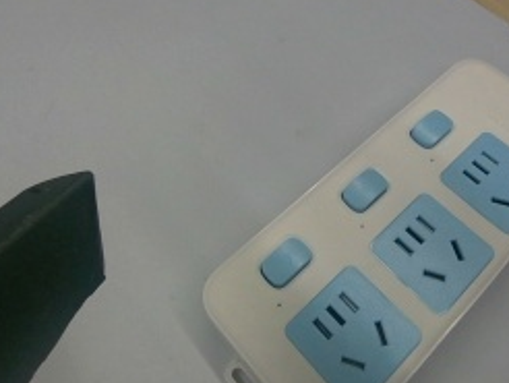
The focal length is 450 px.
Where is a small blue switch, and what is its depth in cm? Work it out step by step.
Pixel: (290, 257)
Edges: (267, 280), (303, 245)
Apparent size = √((303 - 267)² + (280 - 245)²) = 50 px
Physical size ≈ 1.7 cm
Distance = focal length × physical size / apparent size = 450 × 1.7 / 50 = 15.3 cm
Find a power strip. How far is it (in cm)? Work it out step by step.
Pixel: (338, 299)
Edges: (318, 182), (464, 310)
Apparent size = √((464 - 318)² + (310 - 182)²) = 194 px
Physical size ≈ 6.8 cm
Distance = focal length × physical size / apparent size = 450 × 6.8 / 194 = 15.8 cm
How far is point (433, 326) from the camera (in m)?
0.149
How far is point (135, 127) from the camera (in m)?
0.224
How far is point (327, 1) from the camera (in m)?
0.270
